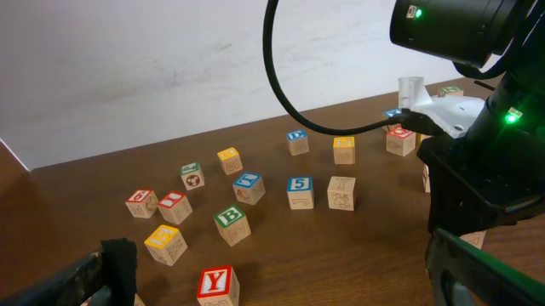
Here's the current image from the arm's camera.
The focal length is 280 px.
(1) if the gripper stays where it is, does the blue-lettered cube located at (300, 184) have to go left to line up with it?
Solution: Yes.
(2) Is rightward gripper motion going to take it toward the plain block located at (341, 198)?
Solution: Yes.
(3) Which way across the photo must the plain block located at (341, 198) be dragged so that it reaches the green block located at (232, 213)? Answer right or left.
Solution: left
